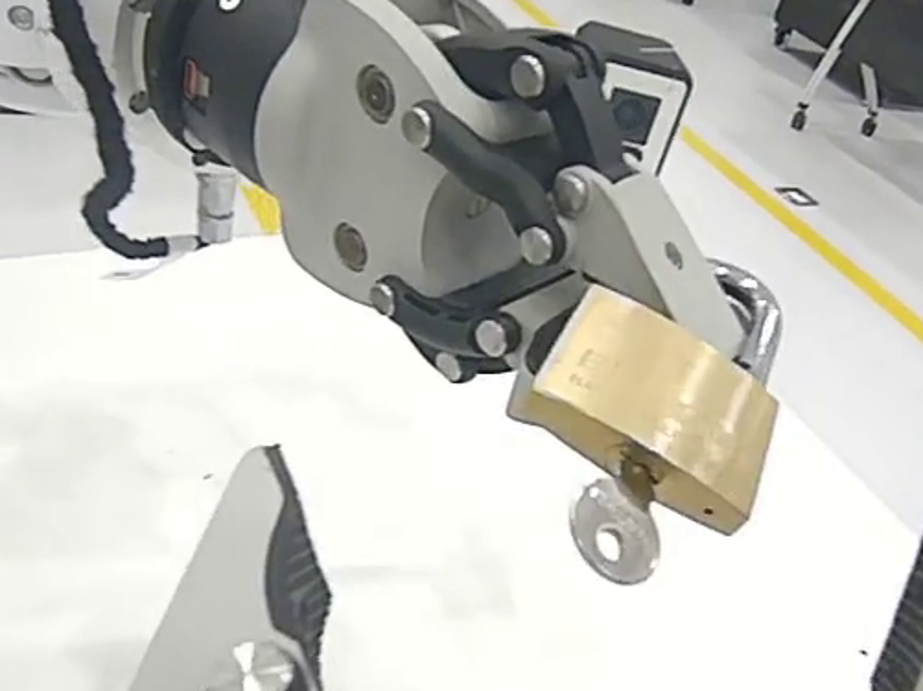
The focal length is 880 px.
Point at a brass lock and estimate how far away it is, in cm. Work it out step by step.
Location: (653, 404)
Endpoints: (557, 343), (760, 483)
Size in pixels = sqrt((760 - 557)**2 + (483 - 343)**2) = 247 px
Physical size ~ 4.6 cm
Depth = focal length * physical size / size in pixels = 880 * 4.6 / 247 = 16.4 cm
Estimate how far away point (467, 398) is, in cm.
49.7
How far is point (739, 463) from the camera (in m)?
0.161
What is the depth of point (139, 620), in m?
0.355
